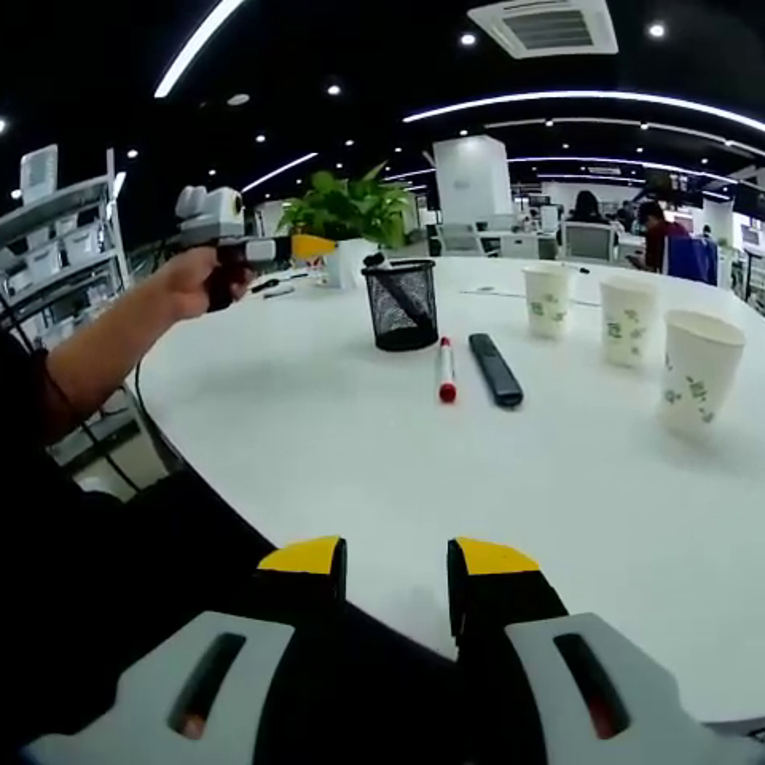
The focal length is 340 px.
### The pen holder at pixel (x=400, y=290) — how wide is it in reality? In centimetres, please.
7.4 cm

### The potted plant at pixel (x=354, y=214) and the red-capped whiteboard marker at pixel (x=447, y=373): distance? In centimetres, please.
62.8 cm

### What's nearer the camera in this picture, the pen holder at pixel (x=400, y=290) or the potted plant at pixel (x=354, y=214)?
the pen holder

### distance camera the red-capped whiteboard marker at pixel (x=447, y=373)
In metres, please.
0.303 m

